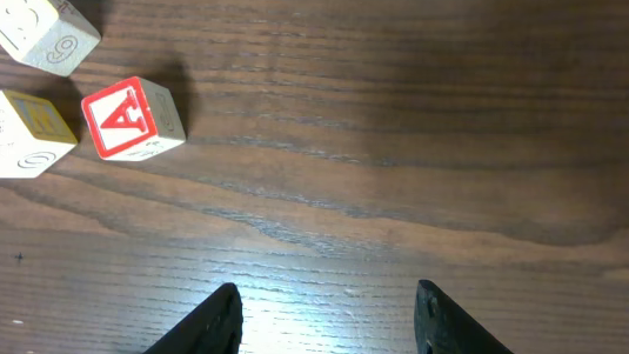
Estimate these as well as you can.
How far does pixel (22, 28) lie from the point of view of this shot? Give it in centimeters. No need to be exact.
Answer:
Around 17 centimeters
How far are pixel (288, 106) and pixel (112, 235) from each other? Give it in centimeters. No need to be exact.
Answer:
Around 12 centimeters
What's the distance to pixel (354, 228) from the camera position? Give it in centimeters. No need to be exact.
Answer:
Around 19 centimeters
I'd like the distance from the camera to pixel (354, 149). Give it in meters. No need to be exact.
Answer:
Around 0.19 meters
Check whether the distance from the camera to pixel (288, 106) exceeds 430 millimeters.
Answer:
No
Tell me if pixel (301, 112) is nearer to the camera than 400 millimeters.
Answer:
Yes
